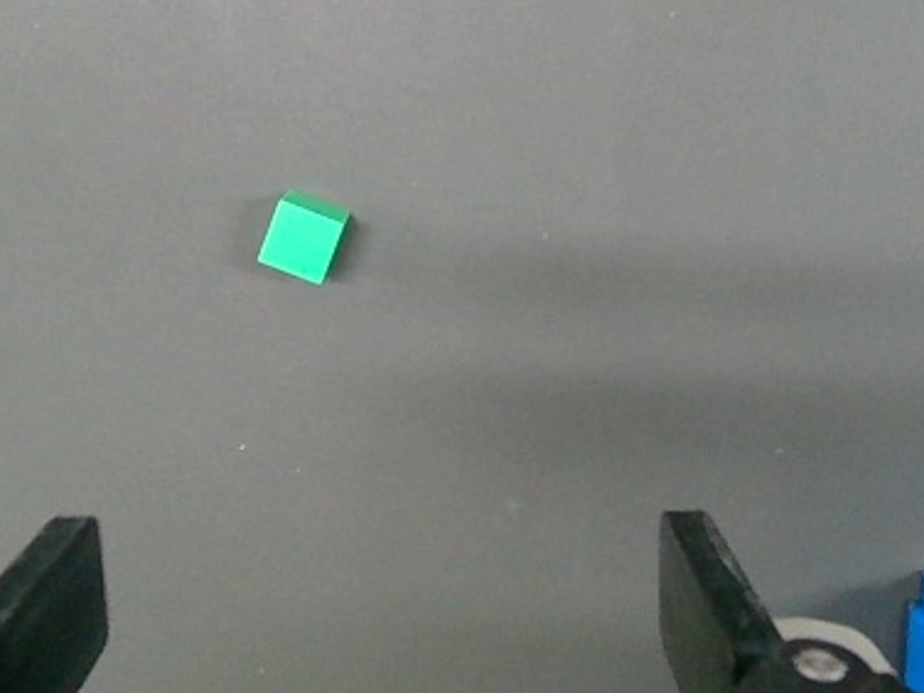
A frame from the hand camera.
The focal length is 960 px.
| L/R of the green cube w.r.t. gripper | left |
| fingers-to-green cube vertical offset, tool frame | 2.3 centimetres up |
| end effector to the green cube axial | 33.3 centimetres |
